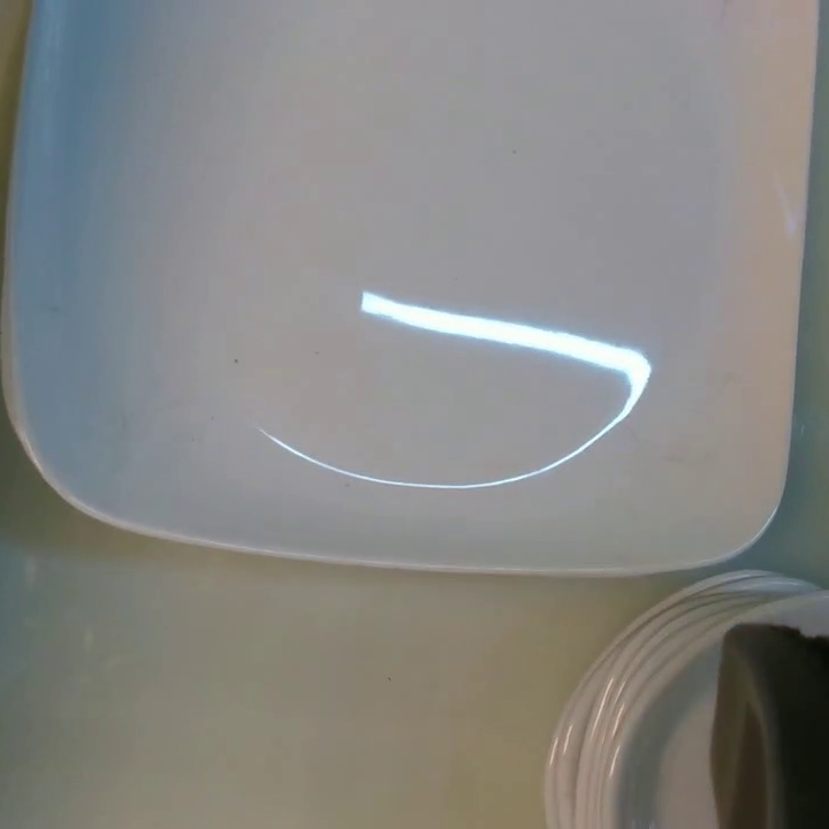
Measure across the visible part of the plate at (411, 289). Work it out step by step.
True span ~ 24.4 cm
Opposite edges: (5, 274), (798, 288)
Span in the image = sqrt((798 - 5)**2 + (288 - 274)**2) = 793 px
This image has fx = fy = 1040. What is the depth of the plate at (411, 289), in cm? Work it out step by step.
Distance = focal length * true span / span in the image = 1040 * 24.4 / 793 = 32.0 cm
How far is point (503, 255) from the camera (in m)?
0.324
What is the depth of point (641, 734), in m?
0.299
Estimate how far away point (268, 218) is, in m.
0.301
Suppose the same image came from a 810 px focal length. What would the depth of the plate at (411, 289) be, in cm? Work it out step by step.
Distance = focal length * true span / span in the image = 810 * 24.4 / 793 = 24.9 cm
